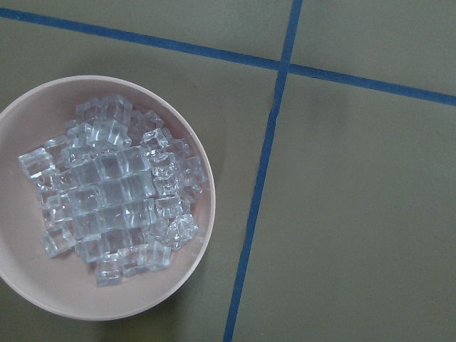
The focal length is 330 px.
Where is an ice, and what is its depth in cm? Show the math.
Pixel: (58, 240)
Opposite edges: (44, 246), (70, 233)
Apparent span = √((70 - 44)² + (246 - 233)²) = 29 px
Physical span ≈ 2.9 cm
Distance from the camera = focal length × physical span / apparent span = 330 × 2.9 / 29 = 33.0 cm
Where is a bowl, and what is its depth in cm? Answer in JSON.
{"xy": [59, 284], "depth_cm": 30.8}
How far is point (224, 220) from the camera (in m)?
0.367
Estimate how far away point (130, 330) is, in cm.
37.7
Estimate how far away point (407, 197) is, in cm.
36.3
